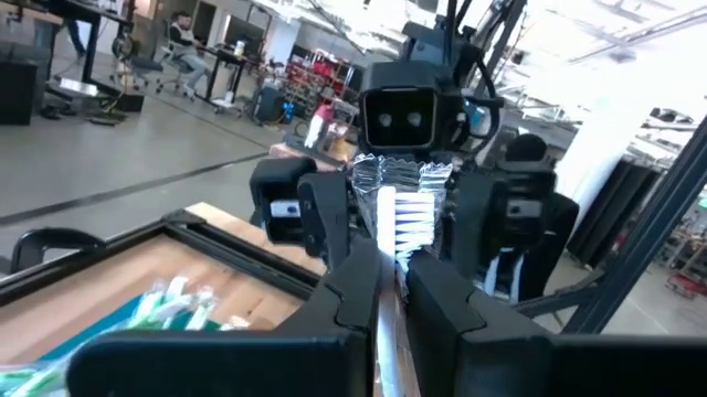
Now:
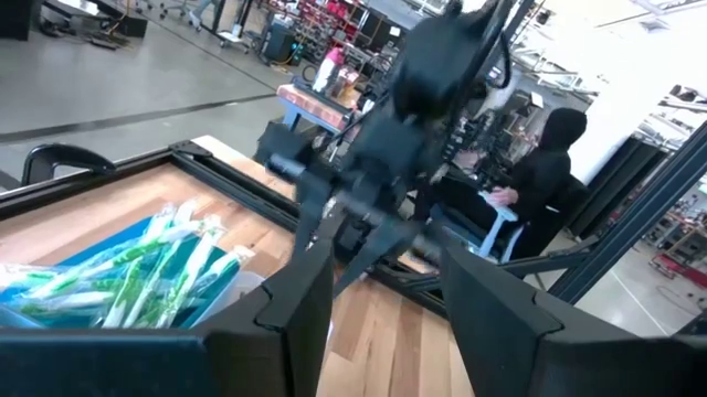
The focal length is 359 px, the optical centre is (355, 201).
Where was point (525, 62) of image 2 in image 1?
[507, 100]
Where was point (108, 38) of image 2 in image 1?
[107, 115]
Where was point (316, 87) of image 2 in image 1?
[308, 143]
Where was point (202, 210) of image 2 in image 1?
[195, 281]
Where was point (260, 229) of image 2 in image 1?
[257, 295]
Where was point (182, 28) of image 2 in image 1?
[177, 99]
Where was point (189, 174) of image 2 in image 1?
[183, 244]
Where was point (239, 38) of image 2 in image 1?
[231, 103]
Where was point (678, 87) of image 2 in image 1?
[657, 109]
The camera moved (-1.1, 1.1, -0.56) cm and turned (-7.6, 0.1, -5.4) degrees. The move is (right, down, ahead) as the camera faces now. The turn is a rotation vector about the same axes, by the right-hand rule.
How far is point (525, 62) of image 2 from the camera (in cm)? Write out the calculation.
Match in image 1: (507, 100)
Lens distortion: small
Without the rotation = (507, 100) rotated by (7.6, -0.1, 5.4) degrees = (525, 62)
Shift in x = 525 - 525 = 0 px, too small to triangulate
Depth: about 465.8 cm
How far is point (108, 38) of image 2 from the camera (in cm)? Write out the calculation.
Match in image 1: (107, 115)
Lens distortion: small
Without the rotation = (107, 115) rotated by (7.6, -0.1, 5.4) degrees = (106, 38)
Shift in x = 106 - 108 = -2 px, too small to triangulate
Depth: about 367.3 cm
